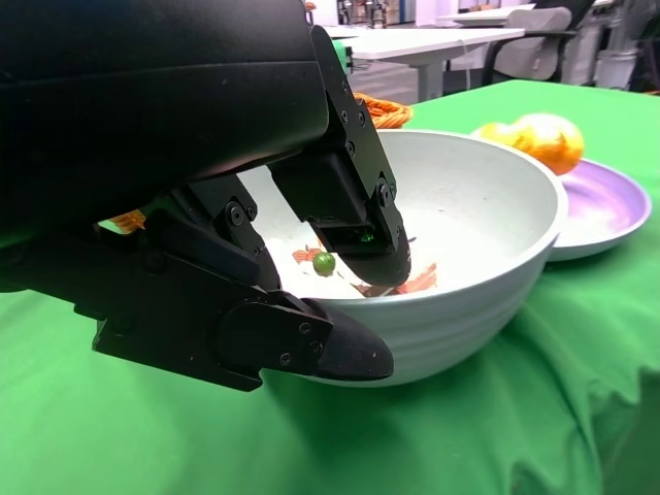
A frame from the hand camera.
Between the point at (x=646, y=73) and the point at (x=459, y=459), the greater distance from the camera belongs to the point at (x=646, y=73).
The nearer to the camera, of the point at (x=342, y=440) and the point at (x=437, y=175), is the point at (x=342, y=440).
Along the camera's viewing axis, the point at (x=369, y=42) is 49 inches out.
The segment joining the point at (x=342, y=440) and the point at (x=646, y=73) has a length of 119 inches.
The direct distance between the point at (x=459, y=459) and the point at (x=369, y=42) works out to 51 inches.
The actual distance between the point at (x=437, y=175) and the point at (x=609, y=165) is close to 9 inches.
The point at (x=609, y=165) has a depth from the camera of 17 inches.
